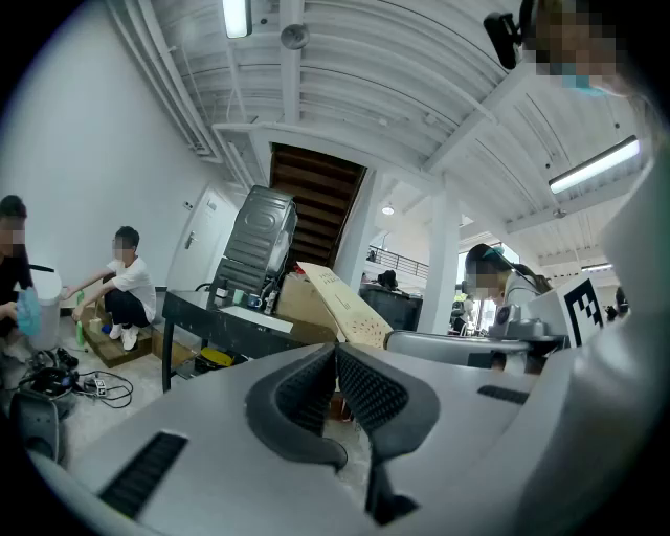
**Question:** what is distance of point column 365, row 293 to the camera
**Answer:** Around 1.67 m

**Question:** what is distance of point column 307, row 138 to the camera
**Answer:** Around 1.44 m

**Question:** Depth to point column 226, row 337, please.
**Answer:** Around 0.63 m

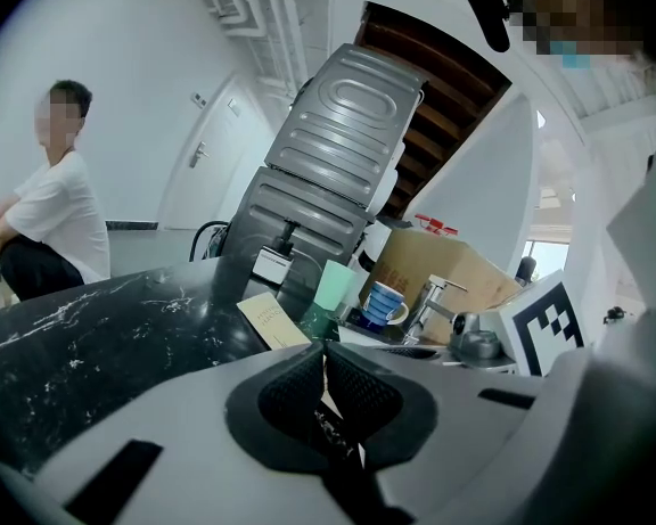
**Question:** what is distance of point column 395, row 308 to the camera
**Answer:** Around 0.35 m

**Question:** what is distance of point column 212, row 115 to the camera
**Answer:** Around 1.35 m

**Question:** Depth to point column 425, row 194, please.
**Answer:** Around 1.92 m

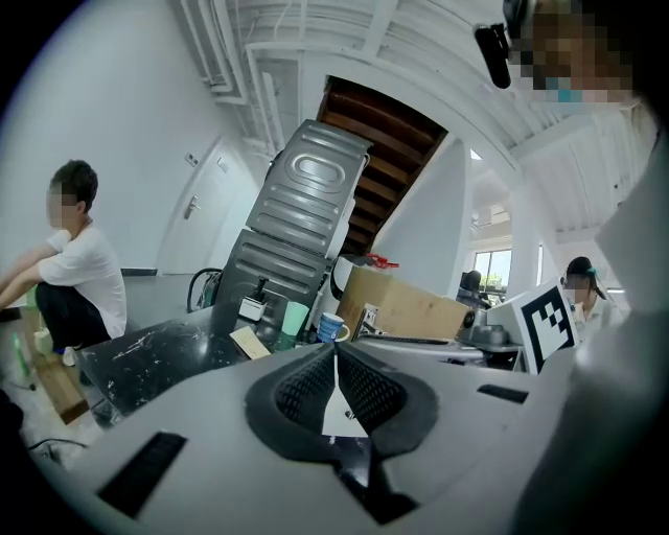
**Question:** what is distance of point column 220, row 231 to the camera
**Answer:** Around 2.40 m

**Question:** what is distance of point column 221, row 150 to the camera
**Answer:** Around 1.62 m

**Question:** Depth to point column 364, row 122, please.
**Answer:** Around 1.28 m

